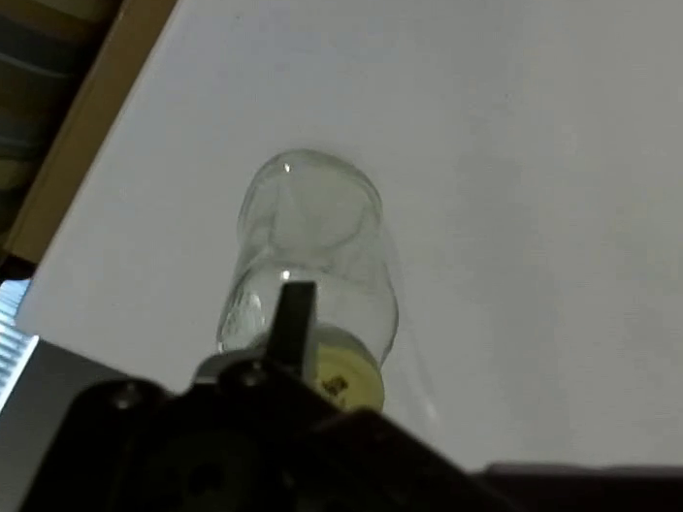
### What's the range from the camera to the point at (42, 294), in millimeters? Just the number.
487

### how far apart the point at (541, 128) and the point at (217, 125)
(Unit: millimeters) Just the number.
196

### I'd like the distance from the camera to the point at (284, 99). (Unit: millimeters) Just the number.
415

